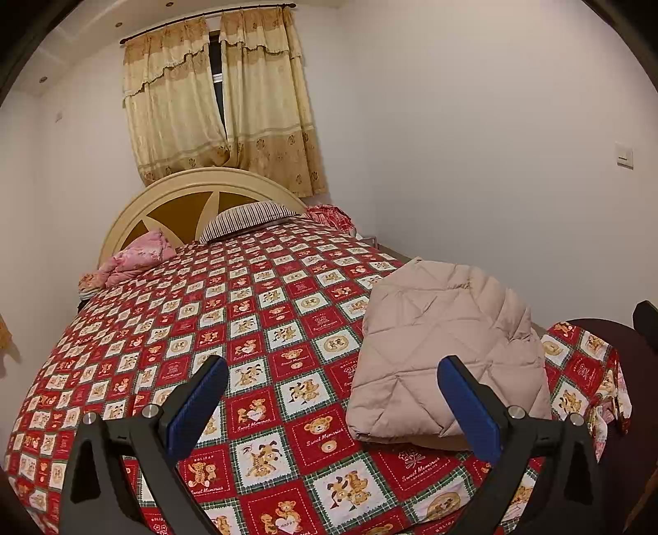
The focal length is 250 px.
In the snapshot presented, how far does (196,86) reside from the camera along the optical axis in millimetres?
1217

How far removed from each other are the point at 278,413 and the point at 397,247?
183.1cm

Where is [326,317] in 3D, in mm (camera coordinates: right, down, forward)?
(-11, 78, 586)

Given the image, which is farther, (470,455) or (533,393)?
(470,455)

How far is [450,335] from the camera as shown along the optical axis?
0.294 m

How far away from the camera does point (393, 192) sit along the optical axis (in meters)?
1.798

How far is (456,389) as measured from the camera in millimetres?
89

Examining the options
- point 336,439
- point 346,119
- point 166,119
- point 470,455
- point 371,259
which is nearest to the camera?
point 470,455

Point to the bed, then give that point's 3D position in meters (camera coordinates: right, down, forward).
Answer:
(263,312), at (-0.176, 0.076, 0.646)

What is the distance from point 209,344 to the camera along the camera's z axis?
0.541 m

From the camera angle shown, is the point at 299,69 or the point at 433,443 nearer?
the point at 433,443

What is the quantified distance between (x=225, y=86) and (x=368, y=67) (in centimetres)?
107.0

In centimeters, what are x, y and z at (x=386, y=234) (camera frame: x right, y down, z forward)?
(46.8, -41.8, 209.9)

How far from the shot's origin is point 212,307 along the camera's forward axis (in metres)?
0.710

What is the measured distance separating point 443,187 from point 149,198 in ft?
6.432

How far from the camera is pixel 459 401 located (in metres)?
0.085

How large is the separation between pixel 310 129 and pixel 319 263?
4.506ft

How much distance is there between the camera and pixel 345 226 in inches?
68.51
